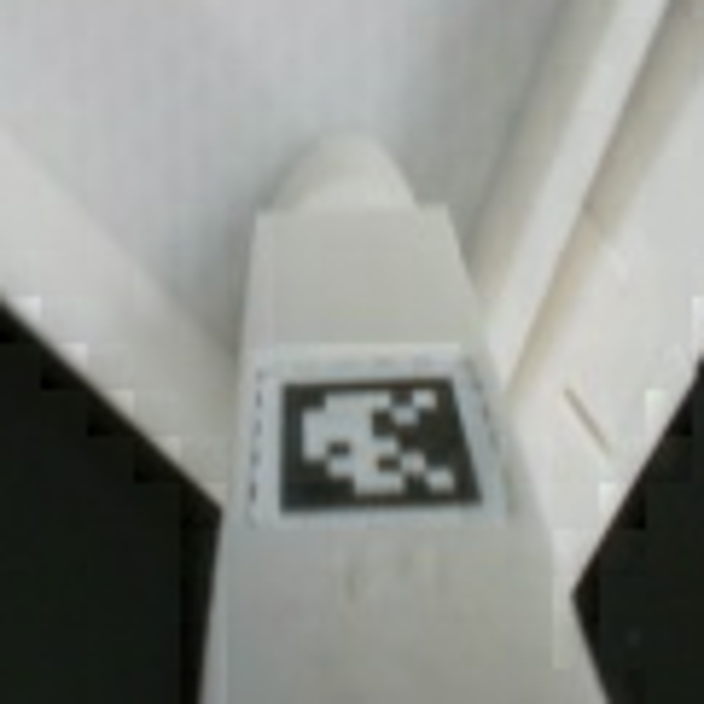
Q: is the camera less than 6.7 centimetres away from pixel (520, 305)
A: no
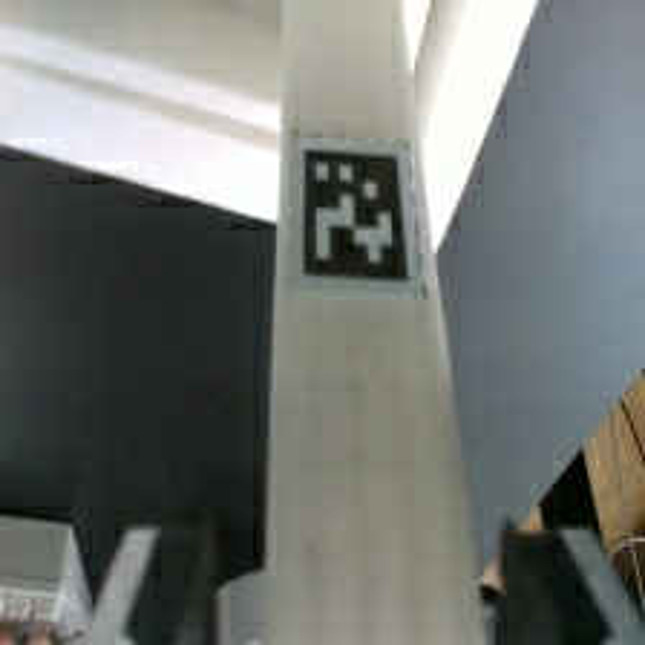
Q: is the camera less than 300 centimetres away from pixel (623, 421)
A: yes
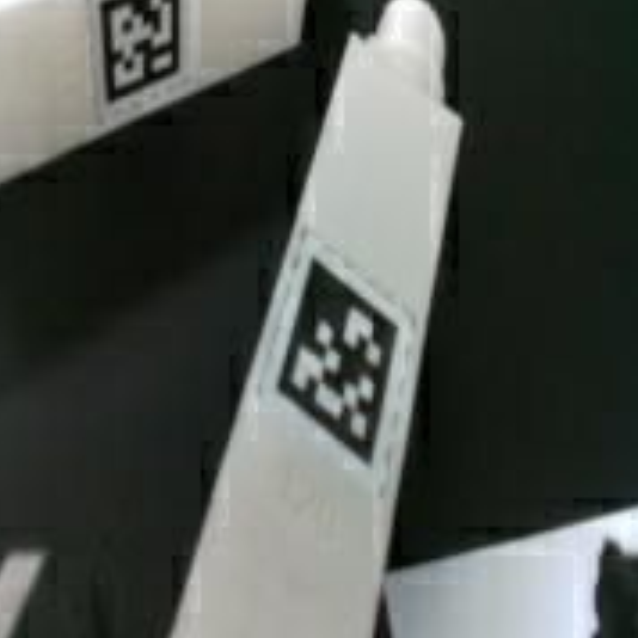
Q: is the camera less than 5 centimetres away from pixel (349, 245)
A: no
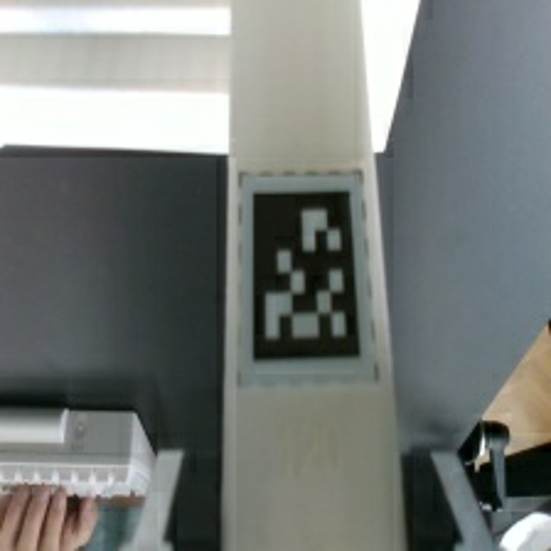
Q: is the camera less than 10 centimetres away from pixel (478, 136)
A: no
